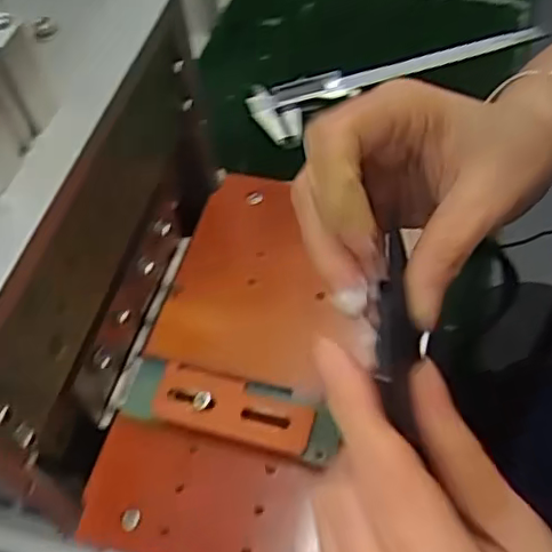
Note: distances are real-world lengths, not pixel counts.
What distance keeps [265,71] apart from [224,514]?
454 millimetres

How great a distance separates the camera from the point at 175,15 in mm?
326

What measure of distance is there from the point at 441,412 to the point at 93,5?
246mm

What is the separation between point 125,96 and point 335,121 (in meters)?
0.112

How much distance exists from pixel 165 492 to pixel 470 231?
0.633 ft

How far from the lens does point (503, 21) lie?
69.3 centimetres

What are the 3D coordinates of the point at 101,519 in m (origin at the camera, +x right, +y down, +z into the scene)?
(-0.081, 0.113, 0.319)

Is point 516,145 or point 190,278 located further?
point 190,278

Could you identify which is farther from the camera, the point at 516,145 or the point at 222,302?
the point at 222,302

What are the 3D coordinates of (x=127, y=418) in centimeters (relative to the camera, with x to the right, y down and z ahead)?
(-7.4, 7.1, 34.2)

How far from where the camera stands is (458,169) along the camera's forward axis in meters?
0.246

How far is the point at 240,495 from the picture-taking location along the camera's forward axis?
0.328m

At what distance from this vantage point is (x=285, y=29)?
69.6 centimetres

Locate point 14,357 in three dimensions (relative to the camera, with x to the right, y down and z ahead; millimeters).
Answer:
(-102, 32, 268)

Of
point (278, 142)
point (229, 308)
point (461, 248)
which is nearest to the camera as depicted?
point (461, 248)

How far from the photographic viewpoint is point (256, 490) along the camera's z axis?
32.9cm

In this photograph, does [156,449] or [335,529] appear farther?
[156,449]

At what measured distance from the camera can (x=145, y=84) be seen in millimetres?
318

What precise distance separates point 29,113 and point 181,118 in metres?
0.115

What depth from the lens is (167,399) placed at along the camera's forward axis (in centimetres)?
33.8

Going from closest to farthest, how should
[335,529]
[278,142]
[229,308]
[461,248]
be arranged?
[335,529]
[461,248]
[229,308]
[278,142]

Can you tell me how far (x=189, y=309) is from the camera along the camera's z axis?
0.376 meters

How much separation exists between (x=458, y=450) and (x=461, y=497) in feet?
0.043
